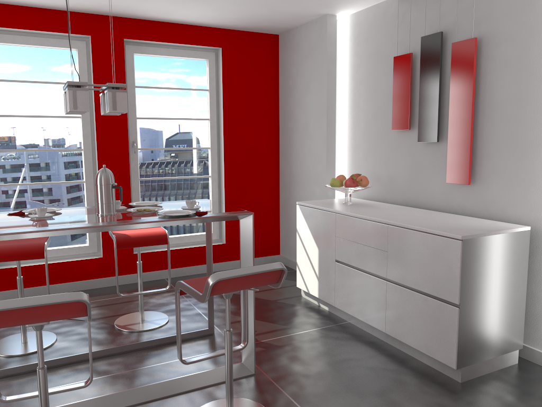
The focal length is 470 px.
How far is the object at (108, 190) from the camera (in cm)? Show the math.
Edge pixels: (105, 164), (107, 215)
Actual size ≈ 29.2 cm
Size in pixels = √((107 − 105)² + (215 − 164)²) = 51 px
Distance from the camera = focal length × actual size / size in pixels = 470 × 29.2 / 51 = 269.1 cm
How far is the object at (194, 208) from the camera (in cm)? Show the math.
Edge pixels: (181, 207), (200, 207)
Actual size ≈ 12.2 cm
Size in pixels = 200 − 181 = 19 px
Distance from the camera = focal length × actual size / size in pixels = 470 × 12.2 / 19 = 301.8 cm
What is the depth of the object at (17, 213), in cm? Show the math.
Edge pixels: (7, 213), (25, 213)
Actual size ≈ 10.2 cm
Size in pixels = 25 − 7 = 18 px
Distance from the camera = focal length × actual size / size in pixels = 470 × 10.2 / 18 = 266.3 cm
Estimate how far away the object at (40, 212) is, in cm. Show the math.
Edge pixels: (32, 210), (47, 210)
Actual size ≈ 8.0 cm
Size in pixels = 47 − 32 = 15 px
Distance from the camera = focal length × actual size / size in pixels = 470 × 8.0 / 15 = 250.7 cm
